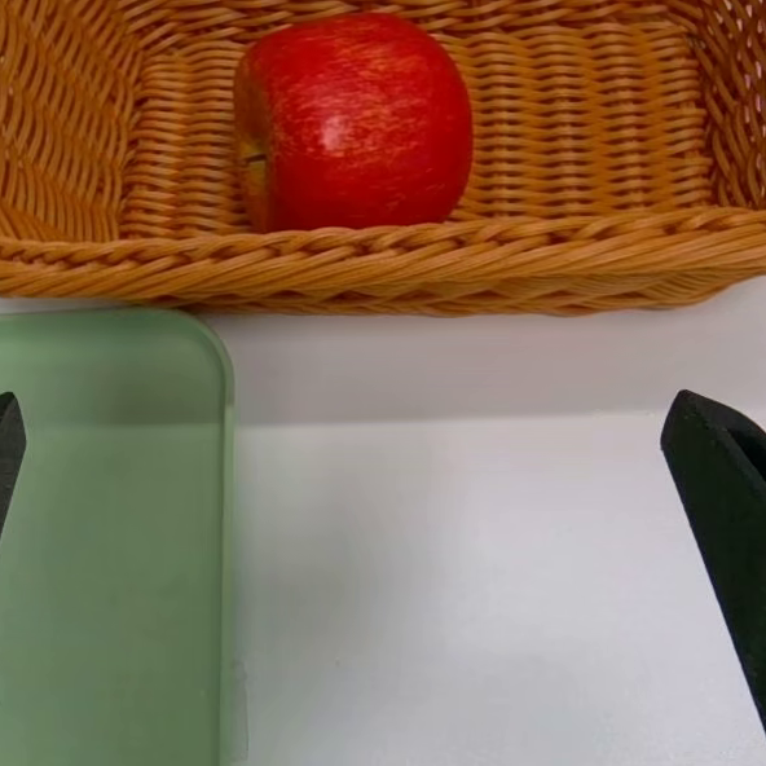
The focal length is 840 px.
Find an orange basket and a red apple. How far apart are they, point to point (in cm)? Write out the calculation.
Orange basket: at (735, 131), depth: about 30.2 cm
Red apple: at (350, 96), depth: about 24.3 cm
Gap in the image plane: about 14.6 cm
Depth gap = 30.2 - 24.3 = 5.9 cm
Total distance = sqrt(gap in the image plane^2 + depth gap^2) = sqrt(14.6^2 + 5.9^2) = 15.7 cm
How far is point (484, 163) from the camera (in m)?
0.327
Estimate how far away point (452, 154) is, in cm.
25.8
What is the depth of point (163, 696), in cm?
27.7
